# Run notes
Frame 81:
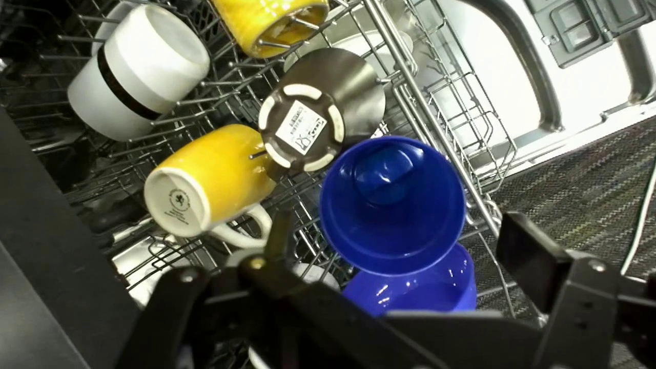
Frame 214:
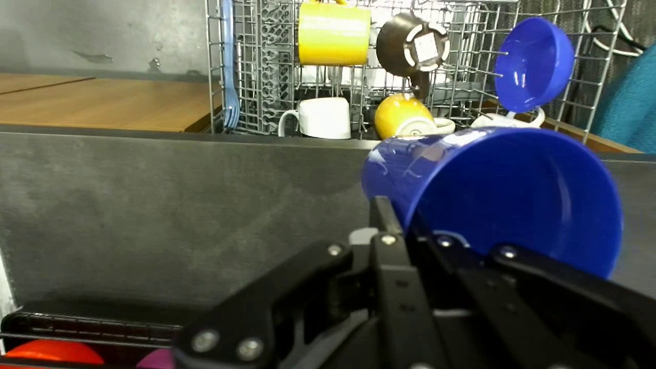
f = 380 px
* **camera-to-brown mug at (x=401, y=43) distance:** 508 millimetres
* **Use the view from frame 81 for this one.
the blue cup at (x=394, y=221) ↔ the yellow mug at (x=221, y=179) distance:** 152 millimetres
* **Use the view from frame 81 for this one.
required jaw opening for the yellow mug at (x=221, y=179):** 103 millimetres
